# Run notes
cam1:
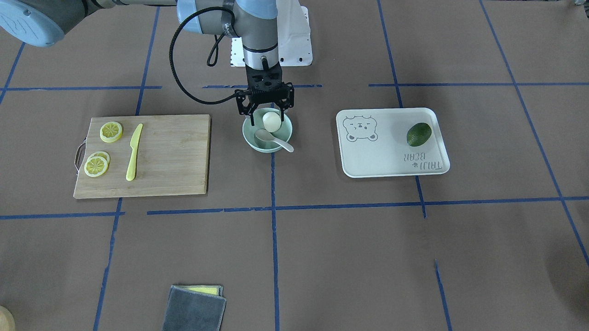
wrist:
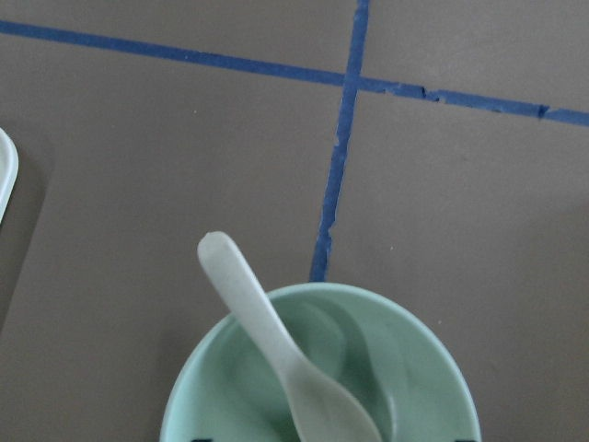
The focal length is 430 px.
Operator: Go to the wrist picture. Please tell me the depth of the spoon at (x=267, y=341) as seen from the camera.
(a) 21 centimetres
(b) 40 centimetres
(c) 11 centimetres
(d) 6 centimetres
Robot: a
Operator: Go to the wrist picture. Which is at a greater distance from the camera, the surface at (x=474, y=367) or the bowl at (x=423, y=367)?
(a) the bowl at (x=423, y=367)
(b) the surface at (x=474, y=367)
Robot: b
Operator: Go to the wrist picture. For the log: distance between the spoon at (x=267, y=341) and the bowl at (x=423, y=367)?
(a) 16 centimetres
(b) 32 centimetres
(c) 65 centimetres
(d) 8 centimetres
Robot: d
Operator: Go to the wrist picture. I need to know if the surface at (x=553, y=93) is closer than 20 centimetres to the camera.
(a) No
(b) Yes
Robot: a
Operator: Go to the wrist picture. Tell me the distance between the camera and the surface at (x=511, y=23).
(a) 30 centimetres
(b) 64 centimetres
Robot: a
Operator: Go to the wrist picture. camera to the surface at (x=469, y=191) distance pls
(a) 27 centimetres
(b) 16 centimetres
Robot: a
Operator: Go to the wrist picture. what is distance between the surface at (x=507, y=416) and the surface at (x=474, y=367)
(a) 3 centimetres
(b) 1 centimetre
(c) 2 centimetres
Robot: a
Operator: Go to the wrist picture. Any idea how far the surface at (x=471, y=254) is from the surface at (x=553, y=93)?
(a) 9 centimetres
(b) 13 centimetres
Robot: b
